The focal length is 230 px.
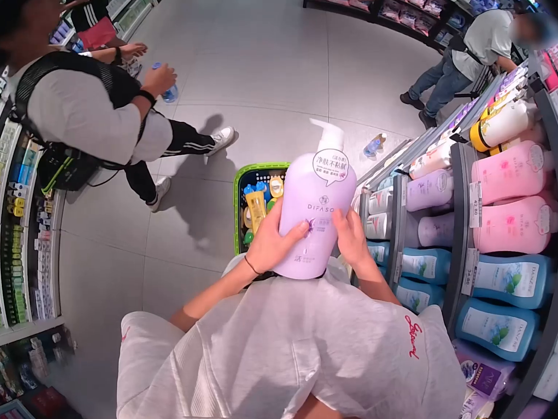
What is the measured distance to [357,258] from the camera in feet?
1.109

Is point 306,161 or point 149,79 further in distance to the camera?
point 149,79

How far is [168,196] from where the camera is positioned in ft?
4.620

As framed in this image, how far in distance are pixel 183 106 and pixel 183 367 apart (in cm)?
181.8

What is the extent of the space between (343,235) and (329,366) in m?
0.194

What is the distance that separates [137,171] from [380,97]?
1923 mm

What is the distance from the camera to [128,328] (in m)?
0.244

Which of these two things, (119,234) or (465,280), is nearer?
(465,280)

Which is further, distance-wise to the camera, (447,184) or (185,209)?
(185,209)

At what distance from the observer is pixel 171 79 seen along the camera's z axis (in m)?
0.578

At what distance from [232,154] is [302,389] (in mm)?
1481

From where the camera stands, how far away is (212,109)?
5.348 feet

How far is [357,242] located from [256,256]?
0.523 ft

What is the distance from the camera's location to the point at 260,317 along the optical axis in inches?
10.72

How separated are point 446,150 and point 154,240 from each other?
1.632 m

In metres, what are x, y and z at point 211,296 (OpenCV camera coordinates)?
(-0.113, 0.149, 0.351)

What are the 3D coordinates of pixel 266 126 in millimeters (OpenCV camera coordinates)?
(-85, -599, 1542)

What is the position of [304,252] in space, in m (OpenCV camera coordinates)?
(0.041, 0.068, 0.352)

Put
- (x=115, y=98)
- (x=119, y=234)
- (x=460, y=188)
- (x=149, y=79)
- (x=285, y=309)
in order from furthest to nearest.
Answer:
(x=119, y=234) → (x=149, y=79) → (x=115, y=98) → (x=460, y=188) → (x=285, y=309)

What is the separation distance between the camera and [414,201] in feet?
2.094

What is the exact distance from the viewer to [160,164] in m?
1.424

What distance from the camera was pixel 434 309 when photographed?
0.317m

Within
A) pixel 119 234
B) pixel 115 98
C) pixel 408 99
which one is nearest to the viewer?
pixel 115 98
